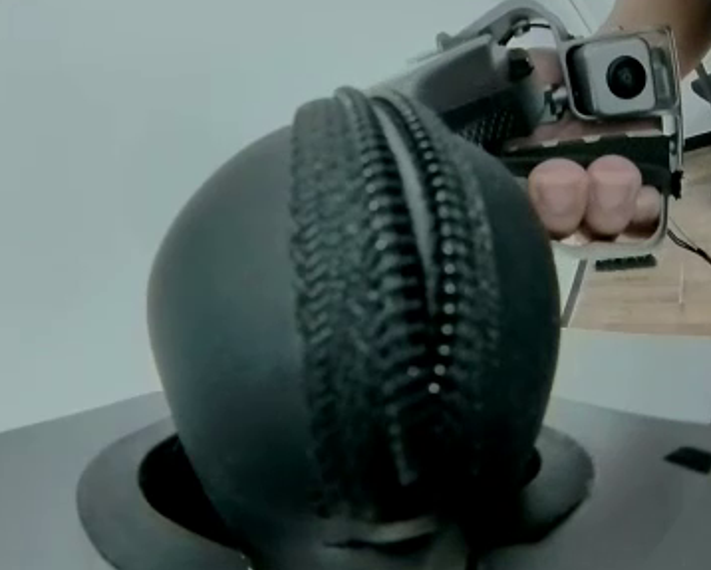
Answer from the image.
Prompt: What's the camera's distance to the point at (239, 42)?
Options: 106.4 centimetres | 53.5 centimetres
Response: 53.5 centimetres

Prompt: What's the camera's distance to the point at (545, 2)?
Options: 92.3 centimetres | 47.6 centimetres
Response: 92.3 centimetres

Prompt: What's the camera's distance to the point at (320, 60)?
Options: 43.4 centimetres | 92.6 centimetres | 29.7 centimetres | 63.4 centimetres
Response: 63.4 centimetres

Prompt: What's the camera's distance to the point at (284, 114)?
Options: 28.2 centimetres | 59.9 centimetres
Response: 59.9 centimetres

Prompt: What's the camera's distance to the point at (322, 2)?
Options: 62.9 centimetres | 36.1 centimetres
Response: 62.9 centimetres

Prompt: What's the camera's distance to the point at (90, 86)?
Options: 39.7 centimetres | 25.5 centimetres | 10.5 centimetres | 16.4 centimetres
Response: 39.7 centimetres

